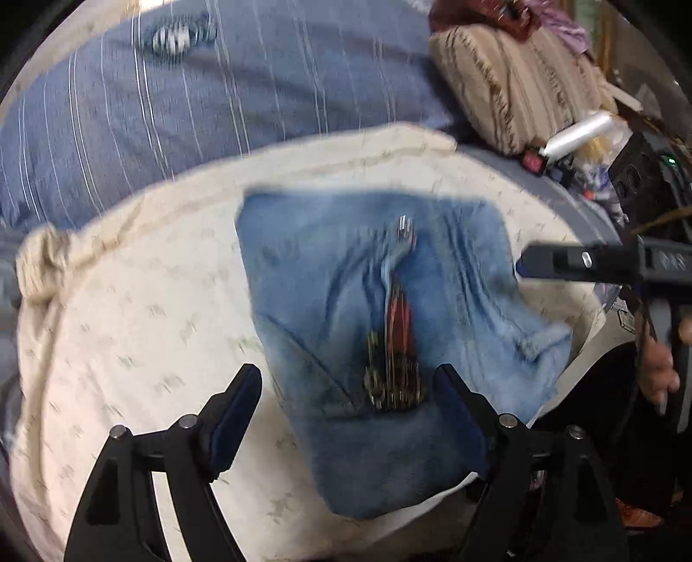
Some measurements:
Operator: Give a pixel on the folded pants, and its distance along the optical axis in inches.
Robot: column 381, row 303, 5.7 in
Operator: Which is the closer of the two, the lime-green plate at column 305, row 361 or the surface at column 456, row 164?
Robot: I'd need a view that shows the lime-green plate, and this one doesn't.
